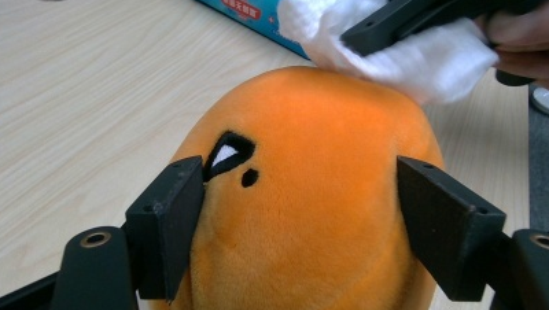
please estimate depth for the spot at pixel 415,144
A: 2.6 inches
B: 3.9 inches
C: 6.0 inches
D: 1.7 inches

B: 3.9 inches

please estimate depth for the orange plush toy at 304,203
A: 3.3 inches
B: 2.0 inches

A: 3.3 inches

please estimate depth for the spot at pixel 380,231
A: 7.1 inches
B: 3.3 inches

B: 3.3 inches

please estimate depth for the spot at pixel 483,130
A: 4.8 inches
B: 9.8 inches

B: 9.8 inches

